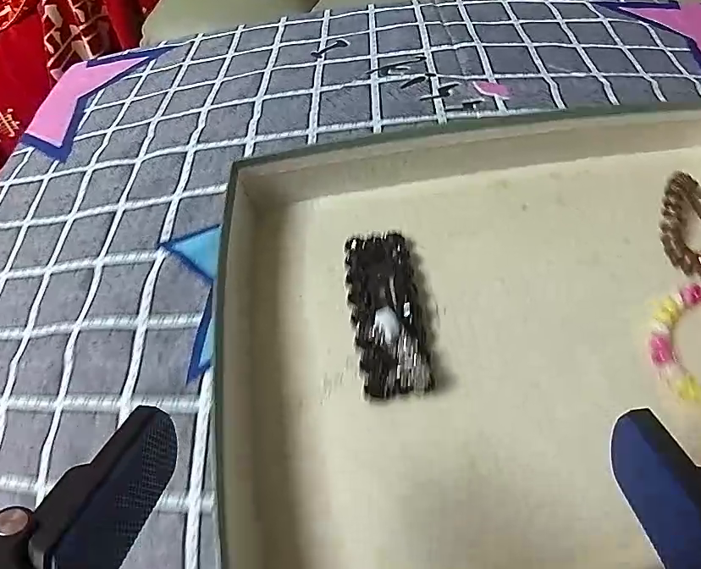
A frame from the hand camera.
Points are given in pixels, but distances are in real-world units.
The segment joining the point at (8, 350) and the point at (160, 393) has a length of 0.108 meters.
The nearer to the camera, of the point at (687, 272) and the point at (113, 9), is the point at (687, 272).
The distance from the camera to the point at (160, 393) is 0.215 meters.
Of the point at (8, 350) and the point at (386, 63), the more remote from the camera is the point at (386, 63).
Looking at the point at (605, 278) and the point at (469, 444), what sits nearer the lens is the point at (469, 444).
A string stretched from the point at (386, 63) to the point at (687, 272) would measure 0.243 meters.
